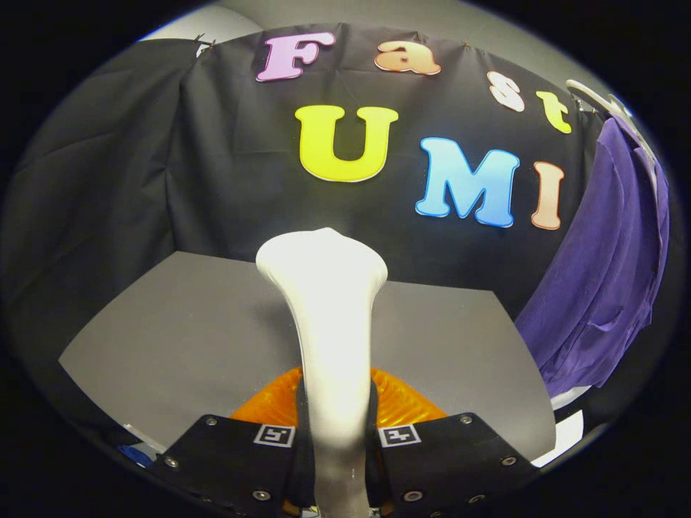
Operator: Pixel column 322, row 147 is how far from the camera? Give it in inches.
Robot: 26.0
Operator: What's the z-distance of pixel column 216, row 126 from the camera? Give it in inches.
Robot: 22.6
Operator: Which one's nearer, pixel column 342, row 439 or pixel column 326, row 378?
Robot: pixel column 342, row 439
